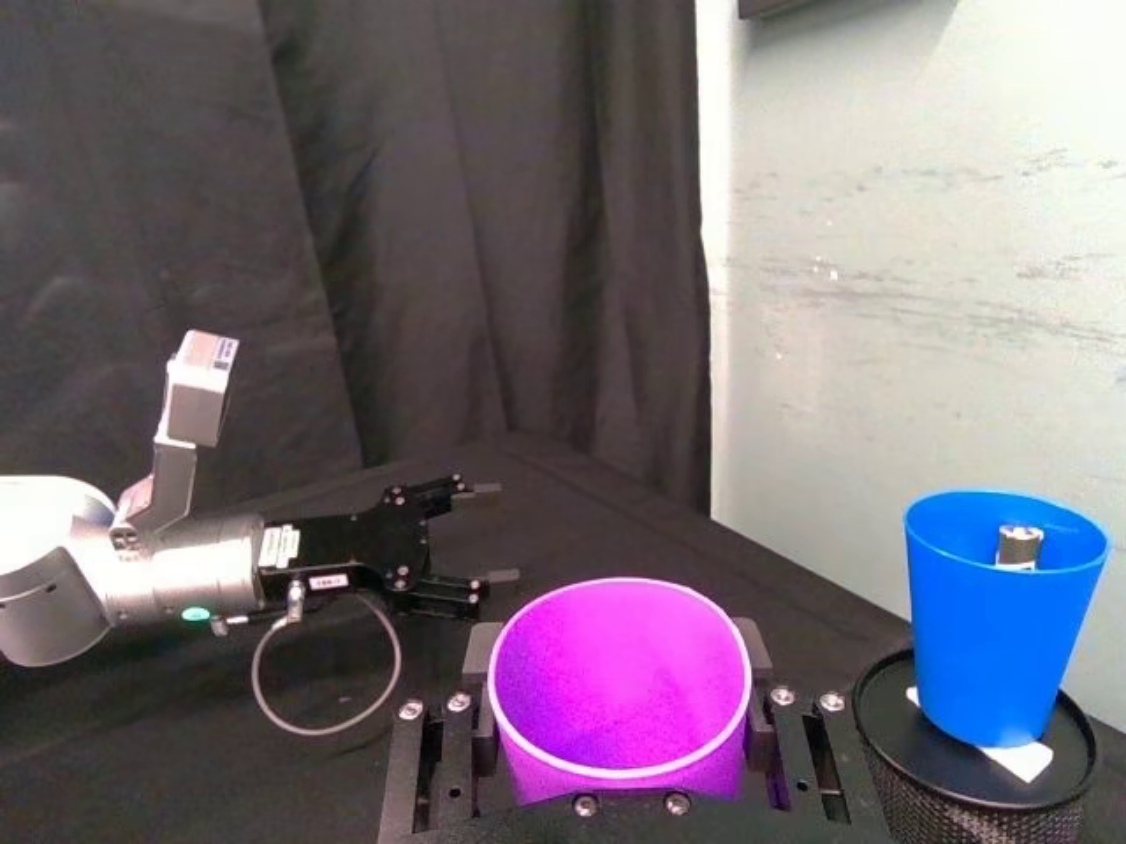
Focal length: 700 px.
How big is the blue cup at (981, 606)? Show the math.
Physical span ≈ 9.6 cm
Edges: (941, 728), (1018, 496)
Span in the image = sqrt((1018 - 941)^2 + (728 - 496)^2) = 244 px
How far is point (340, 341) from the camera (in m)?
0.81
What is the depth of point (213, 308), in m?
0.73
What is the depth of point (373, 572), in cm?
40.5
